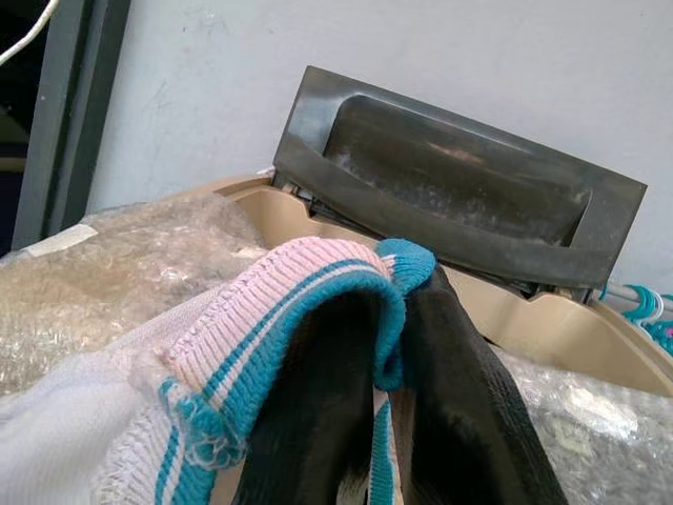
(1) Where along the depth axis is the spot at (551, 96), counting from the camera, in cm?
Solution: 66.7 centimeters
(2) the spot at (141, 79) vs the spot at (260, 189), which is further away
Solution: the spot at (141, 79)
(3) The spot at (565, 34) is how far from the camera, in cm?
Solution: 64.7 centimeters
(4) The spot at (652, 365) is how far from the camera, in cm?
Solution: 43.3 centimeters
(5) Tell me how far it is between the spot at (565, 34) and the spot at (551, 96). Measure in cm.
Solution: 9.0 centimeters
